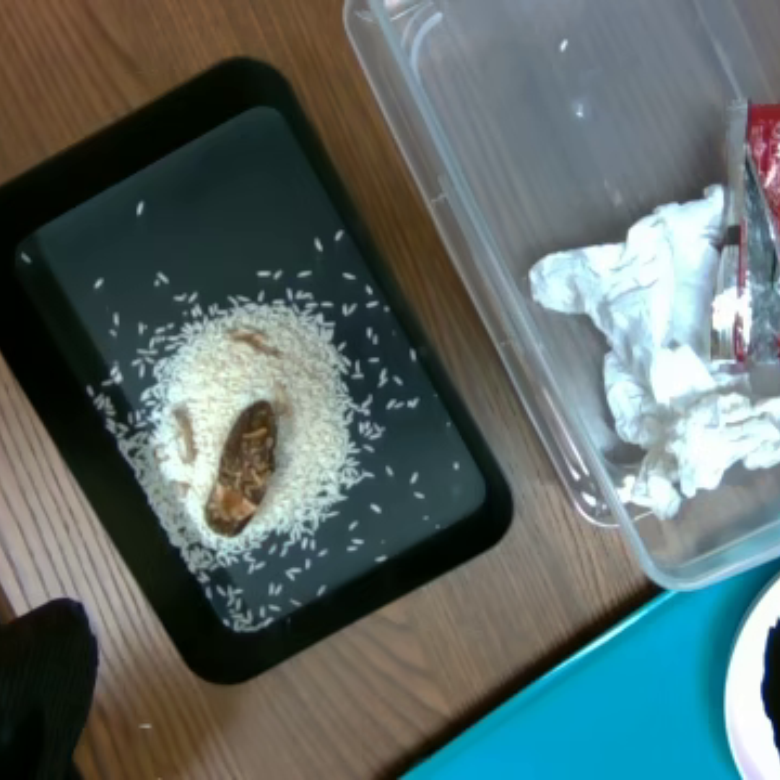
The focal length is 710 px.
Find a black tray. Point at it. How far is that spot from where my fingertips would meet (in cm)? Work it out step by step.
Where the fingertips would meet: at (426, 641), depth ≈ 9.5 cm
Black tray: at (211, 159), depth ≈ 36.8 cm
Forward = object depth - fingertip depth = 36.8 - 9.5 = 27.3 cm
Right of the fingertips ≈ -11.6 cm
Down from the fingertips ≈ -15.6 cm
Straight-line distance = sqrt(forward^2 + right^2 + down^2) = sqrt(27.3^2 + (-11.6)^2 + (-15.6)^2) = 33.5 cm
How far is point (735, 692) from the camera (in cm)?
39.1
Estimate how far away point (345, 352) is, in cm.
37.9
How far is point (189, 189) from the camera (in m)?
0.369
